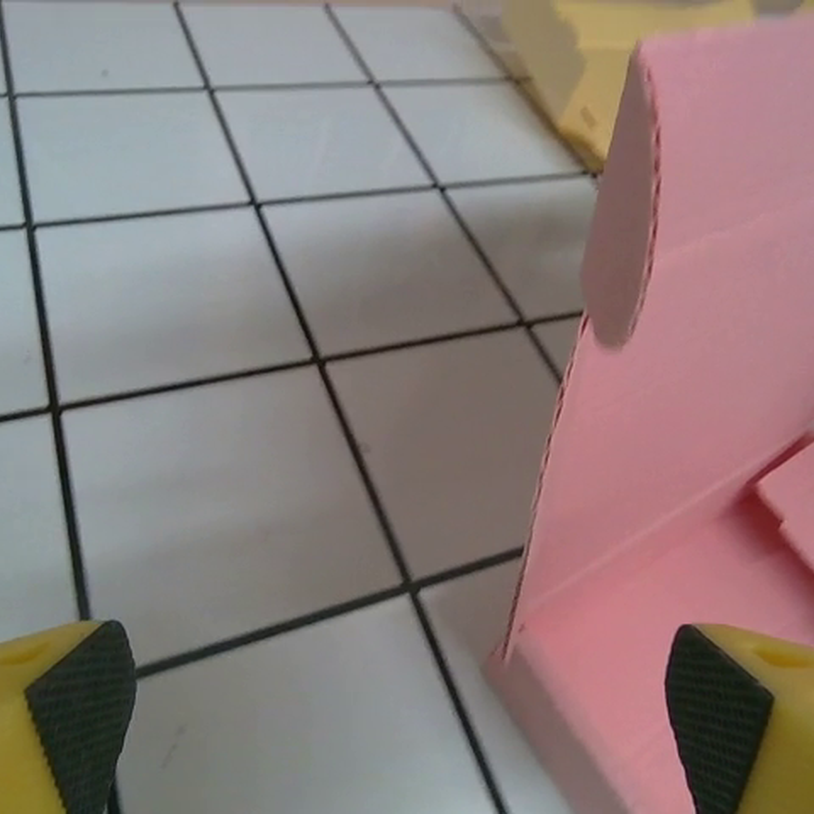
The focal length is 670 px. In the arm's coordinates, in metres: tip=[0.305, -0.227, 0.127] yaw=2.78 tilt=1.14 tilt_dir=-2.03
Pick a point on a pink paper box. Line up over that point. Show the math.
Pink paper box: at (763, 236)
Where the gripper would land: (307, 791)
Offset right in the image ≈ 0.074 m
Offset up in the image ≈ 0.085 m
Image right, in the arm's axes = (cos(yaw), sin(yaw)) = (cos(2.78), sin(2.78)) = (-0.935, 0.354)
Image up, in the arm's axes = (-sin(yaw), cos(yaw)) = (-0.354, -0.935)
Move = offset right × image right + offset up × image up = 0.074 × (-0.935, 0.354) + 0.085 × (-0.354, -0.935) = (-0.099, -0.053) m
Target = tip + move = (0.305, -0.227) + (-0.099, -0.053) = (0.206, -0.280) m
Distance to move = √((-0.099)² + (-0.053)²) = 0.112 m
Already lined up (within 0.02 m)? 0.112 ≥ 0.02, so no
